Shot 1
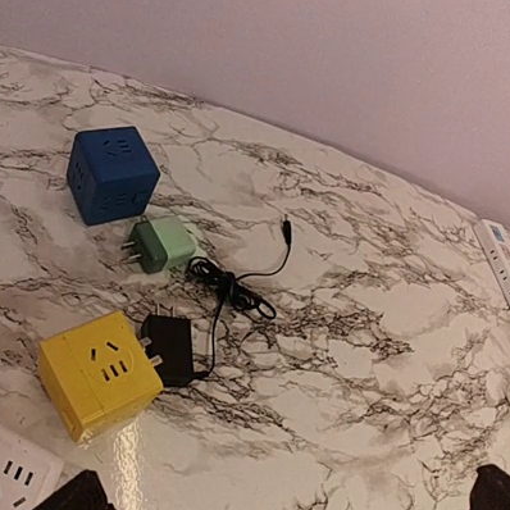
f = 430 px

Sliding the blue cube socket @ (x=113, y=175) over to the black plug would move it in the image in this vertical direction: down.
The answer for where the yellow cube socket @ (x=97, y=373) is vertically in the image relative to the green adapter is down.
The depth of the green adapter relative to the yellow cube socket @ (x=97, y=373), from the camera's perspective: farther.
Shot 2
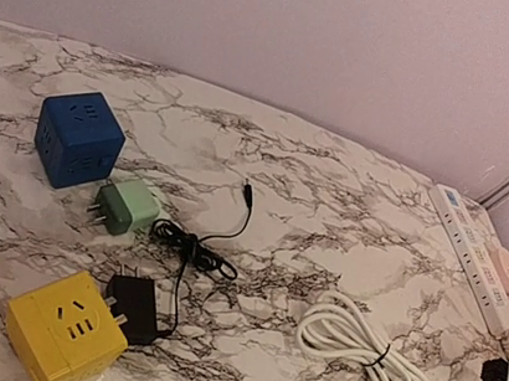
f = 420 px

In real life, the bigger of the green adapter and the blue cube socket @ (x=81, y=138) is the blue cube socket.
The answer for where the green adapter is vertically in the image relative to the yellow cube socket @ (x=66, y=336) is up.
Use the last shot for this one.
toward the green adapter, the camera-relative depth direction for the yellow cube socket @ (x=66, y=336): farther
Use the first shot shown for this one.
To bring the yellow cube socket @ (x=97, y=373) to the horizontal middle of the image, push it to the right.
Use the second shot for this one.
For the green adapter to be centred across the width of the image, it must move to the right.
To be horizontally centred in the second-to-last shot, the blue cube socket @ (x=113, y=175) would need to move right.
